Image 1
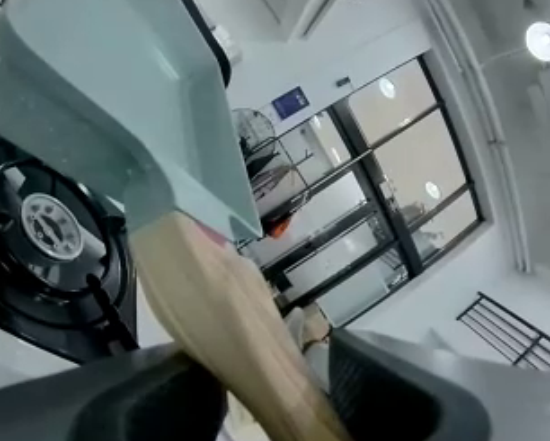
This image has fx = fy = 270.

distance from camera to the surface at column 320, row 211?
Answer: The depth is 4.17 meters.
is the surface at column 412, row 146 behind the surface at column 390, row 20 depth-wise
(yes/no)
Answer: yes
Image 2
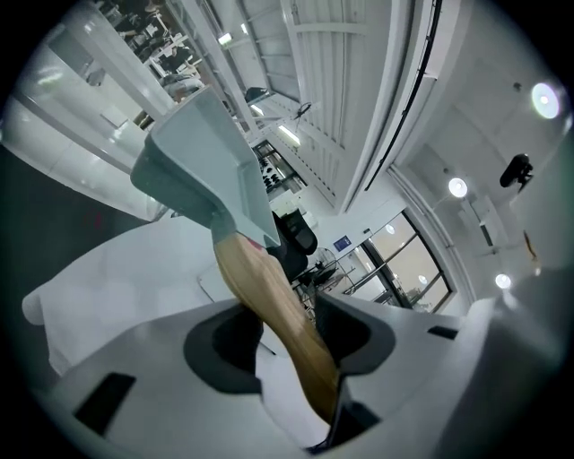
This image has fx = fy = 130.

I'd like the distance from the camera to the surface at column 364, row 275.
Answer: The depth is 3.51 meters.
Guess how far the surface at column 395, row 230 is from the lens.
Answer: 3.64 meters.
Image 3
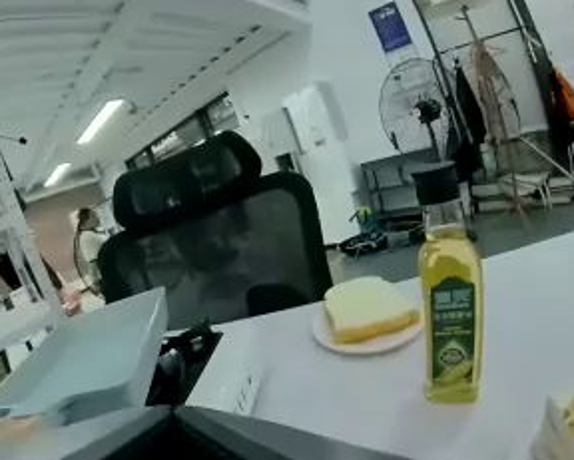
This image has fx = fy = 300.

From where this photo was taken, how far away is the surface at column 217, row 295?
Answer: Close to 0.63 meters.
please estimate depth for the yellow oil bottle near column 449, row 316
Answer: About 0.24 meters from the camera.
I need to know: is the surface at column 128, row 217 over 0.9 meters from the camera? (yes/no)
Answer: no
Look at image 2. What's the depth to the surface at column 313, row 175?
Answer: Roughly 4.24 meters.
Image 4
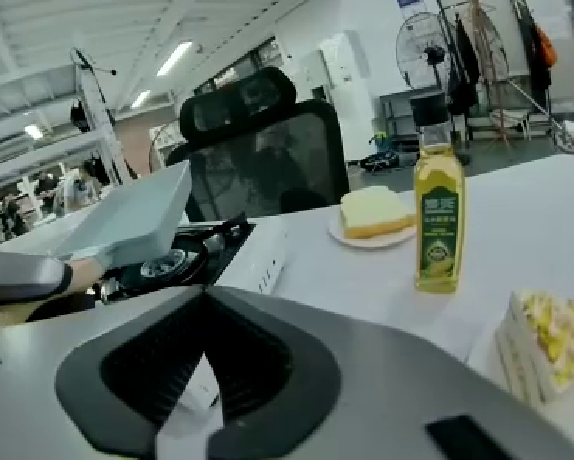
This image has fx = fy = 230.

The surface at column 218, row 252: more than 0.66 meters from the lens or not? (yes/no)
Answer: no
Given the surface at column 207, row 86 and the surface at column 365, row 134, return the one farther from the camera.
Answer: It would be the surface at column 207, row 86.
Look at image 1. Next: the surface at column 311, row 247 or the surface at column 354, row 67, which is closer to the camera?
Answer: The surface at column 354, row 67.
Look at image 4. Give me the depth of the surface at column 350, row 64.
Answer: Close to 2.54 meters.
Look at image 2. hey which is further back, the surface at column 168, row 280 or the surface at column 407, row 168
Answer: I'd go with the surface at column 407, row 168.
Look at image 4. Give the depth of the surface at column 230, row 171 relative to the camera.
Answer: I'd estimate 0.64 meters.
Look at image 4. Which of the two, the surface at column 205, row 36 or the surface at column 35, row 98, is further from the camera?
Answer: The surface at column 205, row 36.
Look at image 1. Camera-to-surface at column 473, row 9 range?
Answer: It's roughly 3.12 meters from the lens.
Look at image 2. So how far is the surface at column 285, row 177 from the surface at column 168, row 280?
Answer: Around 4.99 meters.
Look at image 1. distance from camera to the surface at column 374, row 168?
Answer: Close to 4.07 meters.
